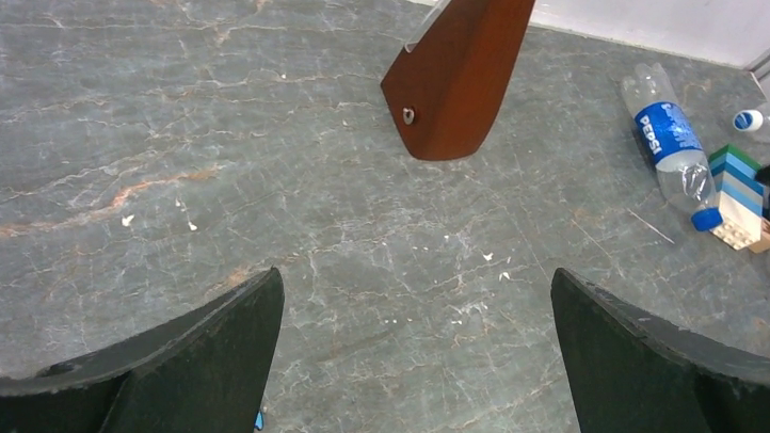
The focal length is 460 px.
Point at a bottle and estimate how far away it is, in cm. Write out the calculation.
Location: (669, 137)
Opposite edges: (651, 157), (697, 138)
Size in the image = sqrt((697 - 651)^2 + (157 - 138)^2) = 50 px
Actual size: about 5.7 cm
Depth = focal length * actual size / size in the image = 460 * 5.7 / 50 = 52.4 cm
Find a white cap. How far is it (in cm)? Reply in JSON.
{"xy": [750, 119], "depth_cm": 65.4}
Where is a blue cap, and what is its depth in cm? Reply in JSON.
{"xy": [706, 219], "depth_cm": 53.2}
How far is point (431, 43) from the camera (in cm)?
41.5
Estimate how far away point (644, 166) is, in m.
0.595
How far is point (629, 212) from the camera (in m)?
0.549
